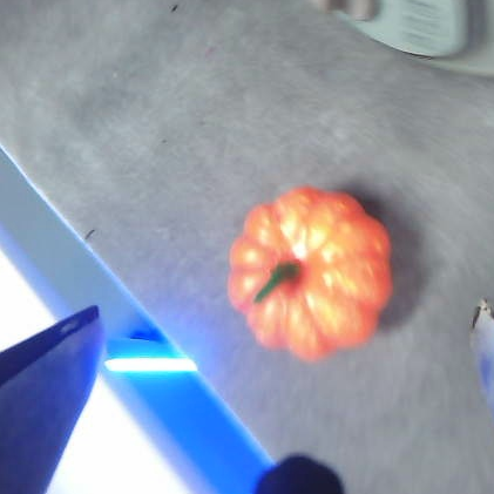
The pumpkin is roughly 3.2 in across.
